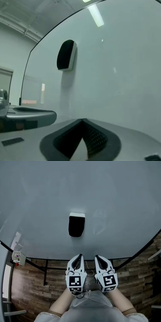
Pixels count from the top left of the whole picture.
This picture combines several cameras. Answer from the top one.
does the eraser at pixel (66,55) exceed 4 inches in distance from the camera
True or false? True.
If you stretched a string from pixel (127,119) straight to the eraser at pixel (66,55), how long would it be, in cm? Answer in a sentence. The segment joining pixel (127,119) and the eraser at pixel (66,55) has a length of 22.5 centimetres.
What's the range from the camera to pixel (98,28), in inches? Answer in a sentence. From the viewpoint of this photo, pixel (98,28) is 8.2 inches away.
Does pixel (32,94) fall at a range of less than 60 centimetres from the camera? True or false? True.
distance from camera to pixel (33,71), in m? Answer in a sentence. In this image, the depth of pixel (33,71) is roughly 0.432 metres.
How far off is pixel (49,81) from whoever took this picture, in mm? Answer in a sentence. The depth of pixel (49,81) is 270 millimetres.
